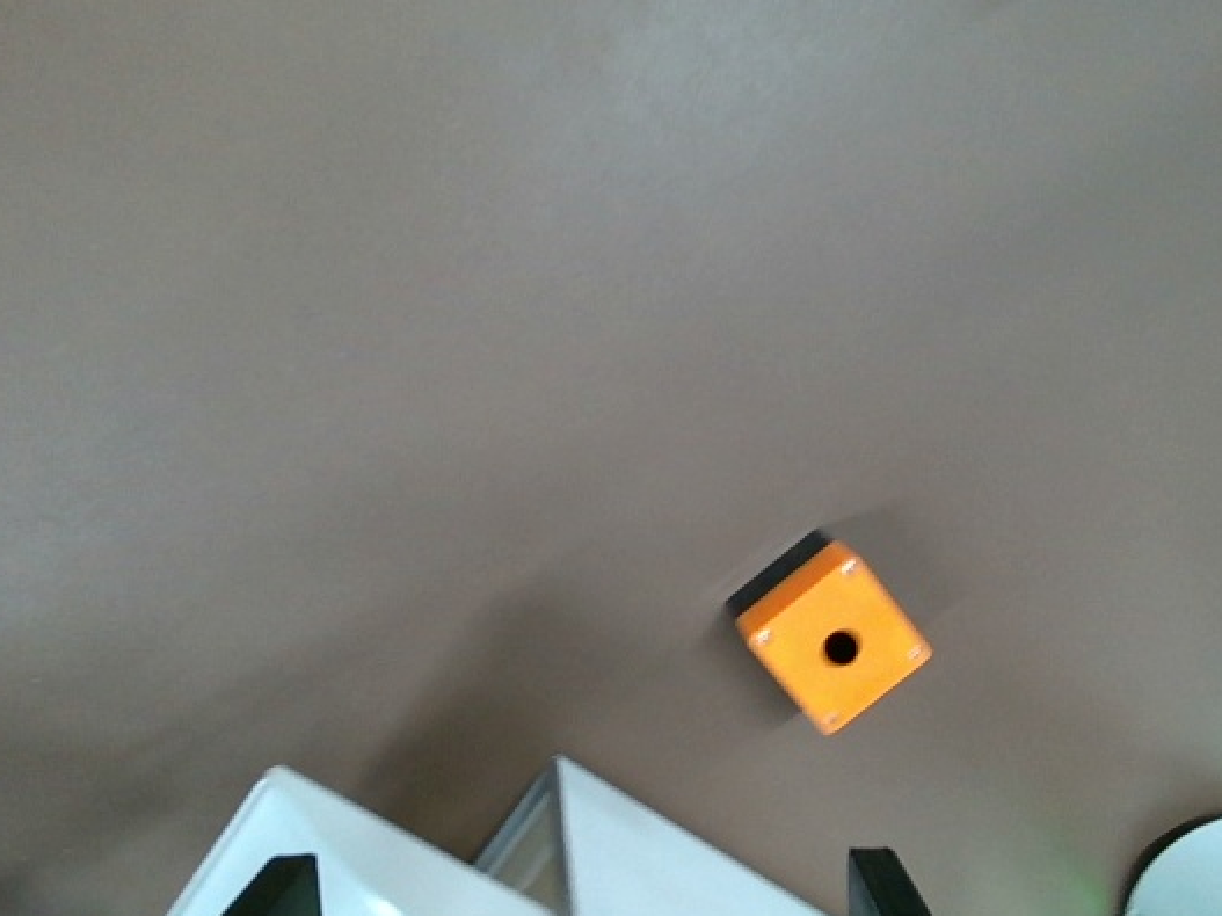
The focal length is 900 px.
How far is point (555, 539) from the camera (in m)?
0.52
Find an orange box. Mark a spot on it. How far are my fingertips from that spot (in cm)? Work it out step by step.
Where the fingertips would meet: pixel (583, 868), depth ≈ 16.4 cm
Orange box: pixel (819, 620), depth ≈ 48.0 cm
Forward = object depth − fingertip depth = 48.0 − 16.4 = 31.6 cm
Right of the fingertips ≈ 10.5 cm
Down from the fingertips ≈ -1.8 cm
Distance = √(forward² + right² + down²) = √(31.6² + 10.5² + (-1.8)²) = 33.3 cm
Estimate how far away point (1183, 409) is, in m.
0.54
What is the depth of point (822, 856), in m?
0.59
